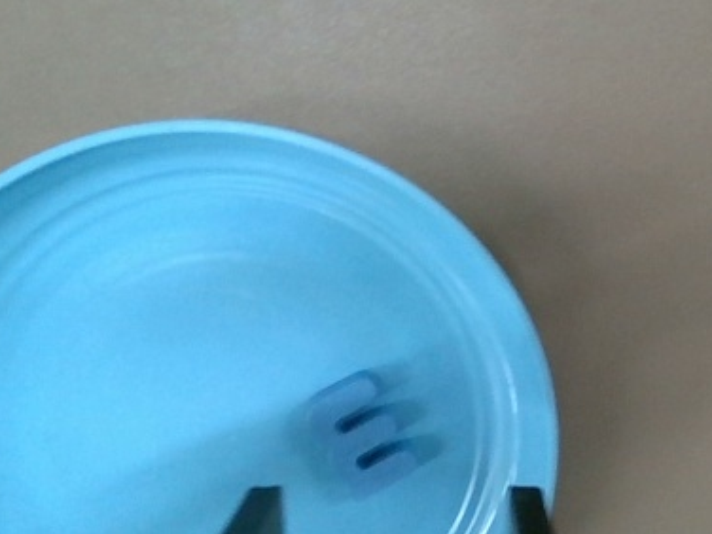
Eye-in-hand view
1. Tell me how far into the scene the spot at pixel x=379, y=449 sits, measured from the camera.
approx. 23 cm
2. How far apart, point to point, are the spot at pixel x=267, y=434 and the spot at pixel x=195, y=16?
approx. 13 cm
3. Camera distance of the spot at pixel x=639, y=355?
approx. 24 cm
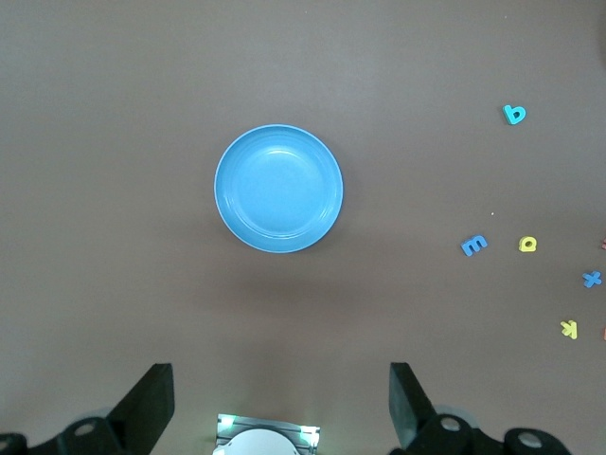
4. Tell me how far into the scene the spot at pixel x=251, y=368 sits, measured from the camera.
approx. 66 cm
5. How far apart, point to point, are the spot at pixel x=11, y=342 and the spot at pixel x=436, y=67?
approx. 86 cm
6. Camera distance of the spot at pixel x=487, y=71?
approx. 54 cm
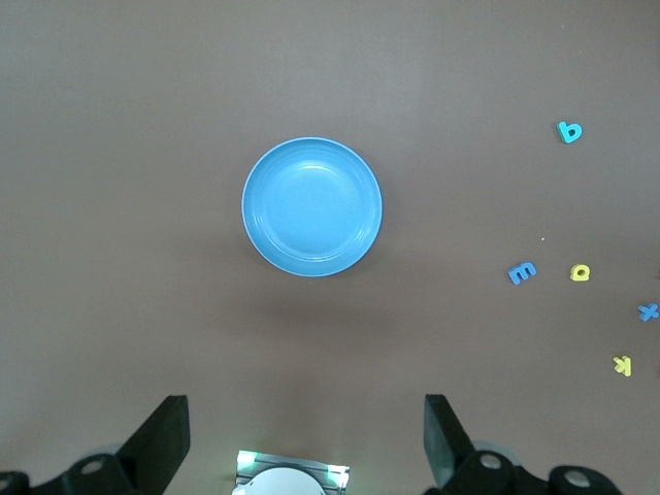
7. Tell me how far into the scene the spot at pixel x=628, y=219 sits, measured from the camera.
approx. 58 cm
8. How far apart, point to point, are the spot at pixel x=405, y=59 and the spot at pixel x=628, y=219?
approx. 40 cm
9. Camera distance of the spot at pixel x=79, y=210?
approx. 59 cm
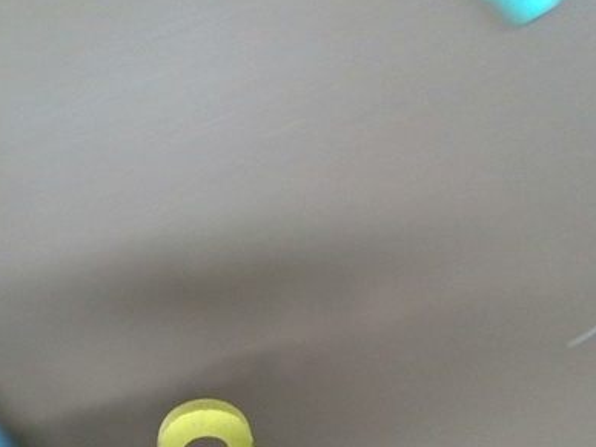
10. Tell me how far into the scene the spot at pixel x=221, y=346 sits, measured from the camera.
approx. 25 cm
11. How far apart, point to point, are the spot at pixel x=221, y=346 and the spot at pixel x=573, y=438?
approx. 17 cm
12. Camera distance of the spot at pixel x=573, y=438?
approx. 28 cm
